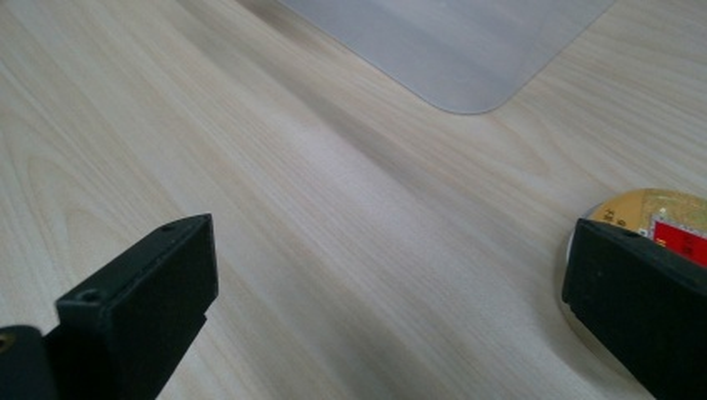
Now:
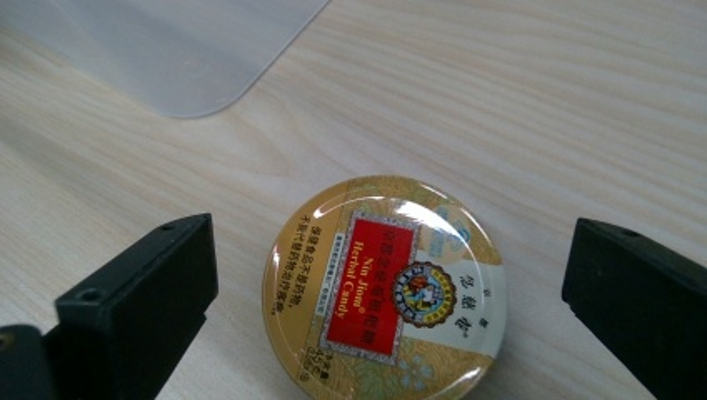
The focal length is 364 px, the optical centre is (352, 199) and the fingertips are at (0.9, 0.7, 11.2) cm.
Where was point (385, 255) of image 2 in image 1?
[687, 255]
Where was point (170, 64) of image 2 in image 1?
[437, 67]
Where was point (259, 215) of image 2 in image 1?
[526, 204]
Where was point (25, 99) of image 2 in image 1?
[319, 73]
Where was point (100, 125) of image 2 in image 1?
[382, 105]
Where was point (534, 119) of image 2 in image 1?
out of view
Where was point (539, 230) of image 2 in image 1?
out of view
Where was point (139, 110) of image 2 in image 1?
[413, 99]
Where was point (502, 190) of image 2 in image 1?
out of view
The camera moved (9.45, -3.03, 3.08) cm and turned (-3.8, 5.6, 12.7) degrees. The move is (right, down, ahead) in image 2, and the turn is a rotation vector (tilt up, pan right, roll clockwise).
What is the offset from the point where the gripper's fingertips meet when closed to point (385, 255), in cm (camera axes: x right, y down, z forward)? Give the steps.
In image 1: (687, 255)
Lens distortion: small
With the camera's turn undone = (687, 255) rotated by (3.8, -5.6, -12.7) degrees = (627, 162)
Disparity in x = 627 - 385 = 242 px
Pixels from centre = 627 - 352 = 275 px
Depth = (focal length * move right - pixels from centre * move ahead) / disparity = (364 * 9.45 - 275 * 3.08) / 242 = (3439.8 - 847) / 242 = 2592.8 / 242 = 10.7 cm
Right of the camera = (x - centre x) * depth / focal length = (385 - 352) * 10.7 / 364 = 1.0 cm
Down from the camera = (y - centre y) * depth / focal length = (255 - 199) * 10.7 / 364 = 1.6 cm
From the fingertips = (right, down, depth) - fingertips = (1.0, 1.6, 10.7) - (0.9, 0.7, 11.2) = (0.1, 0.9, -0.5) cm
Between the fingers? yes
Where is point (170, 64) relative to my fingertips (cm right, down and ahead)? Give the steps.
In image 1: (437, 67)
Lens distortion: small
With the camera's turn undone = (437, 67) rotated by (3.8, -5.6, -12.7) degrees = (368, 29)
Disparity in x = 368 - 170 = 198 px
Pixels from centre = 368 - 352 = 16 px
Depth = (focal length * move right - pixels from centre * move ahead) / disparity = (364 * 9.45 - 16 * 3.08) / 198 = (3439.8 - 49.28) / 198 = 3390.52 / 198 = 17.1 cm
Right of the camera = (x - centre x) * depth / focal length = (170 - 352) * 17.1 / 364 = -8.6 cm
Down from the camera = (y - centre y) * depth / focal length = (64 - 199) * 17.1 / 364 = -6.3 cm
From the fingertips = (right, down, depth) - fingertips = (-8.6, -6.3, 17.1) - (0.9, 0.7, 11.2) = (-9.5, -7.0, 5.9) cm
Between the fingers? no
